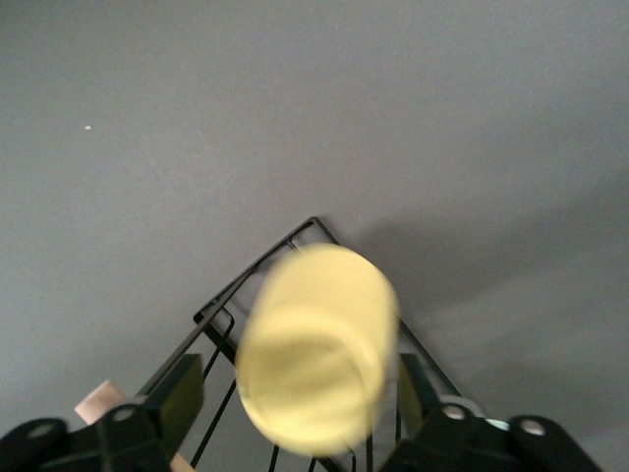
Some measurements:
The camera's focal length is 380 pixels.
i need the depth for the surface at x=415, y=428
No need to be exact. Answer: 12 cm.
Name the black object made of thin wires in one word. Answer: Rack
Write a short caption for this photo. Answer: Yellow cup above a black wire rack
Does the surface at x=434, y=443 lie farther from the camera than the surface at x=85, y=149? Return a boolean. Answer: False
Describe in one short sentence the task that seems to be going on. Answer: A gripper seems to be placing a yellow cup on a wire rack or picking it up from there.
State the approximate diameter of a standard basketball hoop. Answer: About 46 cm (18 inches)
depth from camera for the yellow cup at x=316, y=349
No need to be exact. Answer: 15 cm.
